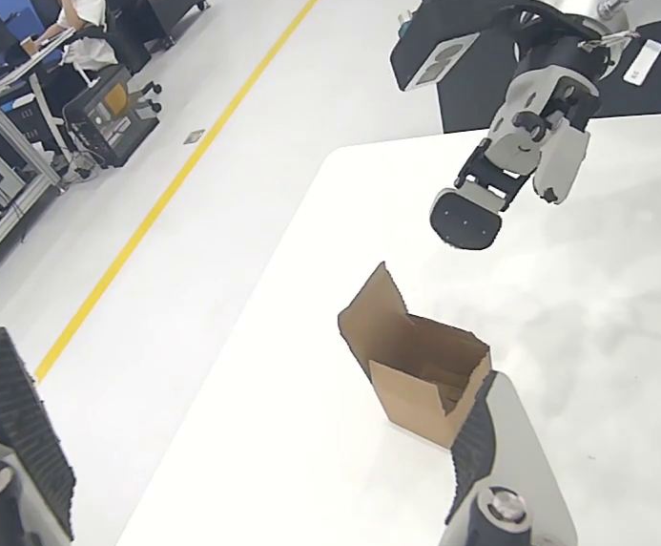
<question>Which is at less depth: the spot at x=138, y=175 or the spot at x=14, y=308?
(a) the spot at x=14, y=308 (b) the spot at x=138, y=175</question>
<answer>(a) the spot at x=14, y=308</answer>
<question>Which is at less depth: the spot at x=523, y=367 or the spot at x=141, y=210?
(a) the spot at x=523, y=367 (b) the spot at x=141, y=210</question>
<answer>(a) the spot at x=523, y=367</answer>
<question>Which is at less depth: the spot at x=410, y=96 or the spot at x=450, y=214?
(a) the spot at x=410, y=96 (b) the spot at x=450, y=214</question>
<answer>(b) the spot at x=450, y=214</answer>
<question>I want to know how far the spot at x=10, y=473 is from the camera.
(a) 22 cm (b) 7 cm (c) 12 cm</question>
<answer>(b) 7 cm</answer>
